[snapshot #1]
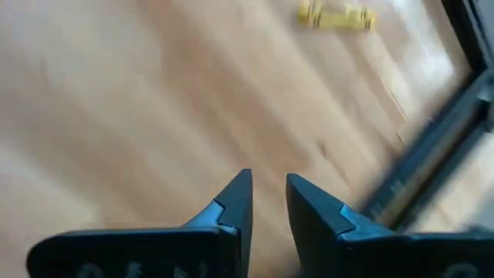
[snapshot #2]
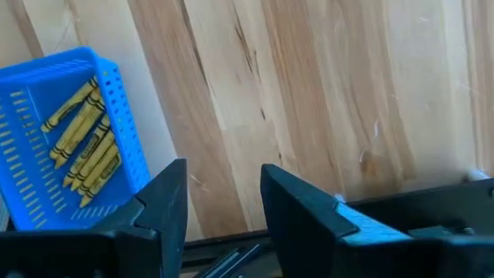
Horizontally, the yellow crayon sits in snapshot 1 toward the right.
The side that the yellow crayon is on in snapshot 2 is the left.
